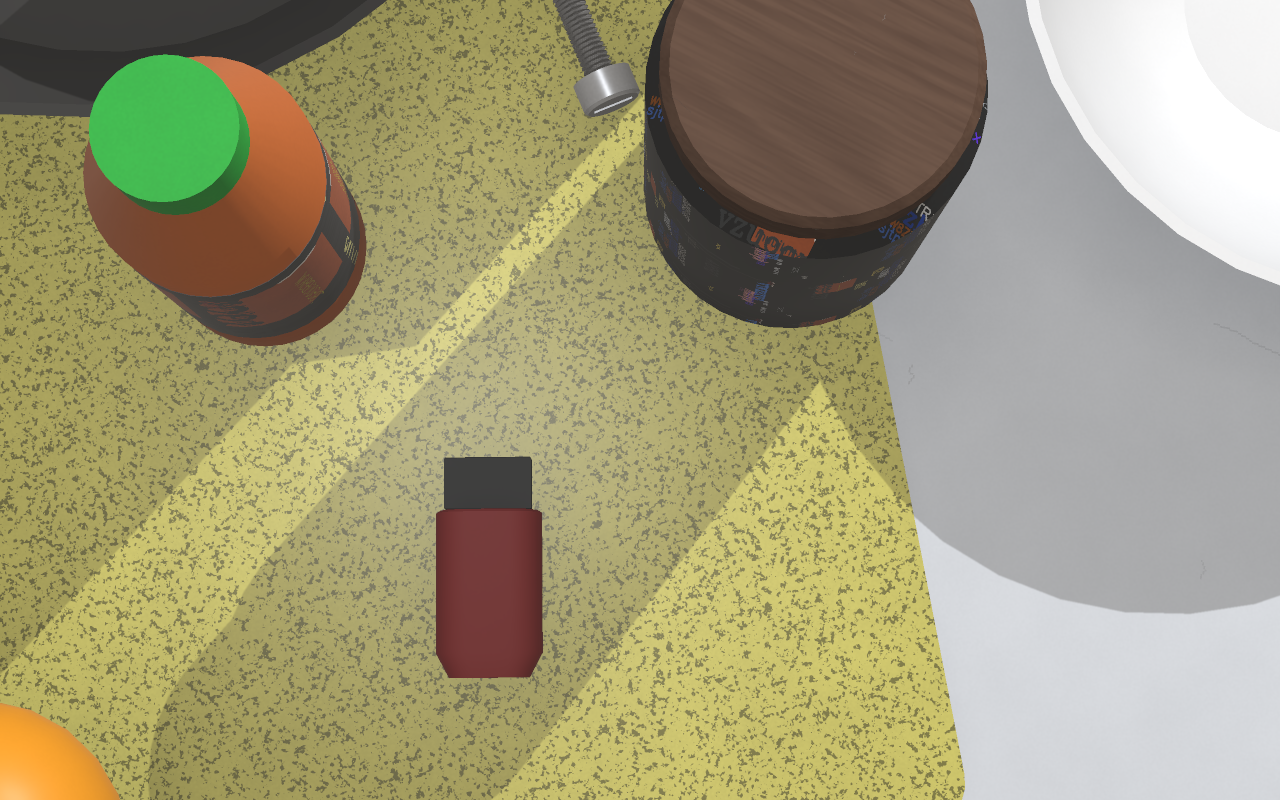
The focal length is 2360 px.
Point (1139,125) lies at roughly 58.2 centimeters from the camera.
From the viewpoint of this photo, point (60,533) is 58.9 centimeters away.
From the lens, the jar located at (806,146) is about 47.5 centimeters away.
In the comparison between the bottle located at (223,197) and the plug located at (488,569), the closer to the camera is the bottle.
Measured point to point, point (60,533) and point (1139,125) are 28.7 centimeters apart.
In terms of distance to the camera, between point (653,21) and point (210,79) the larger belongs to point (653,21).
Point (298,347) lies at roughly 59.5 centimeters from the camera.
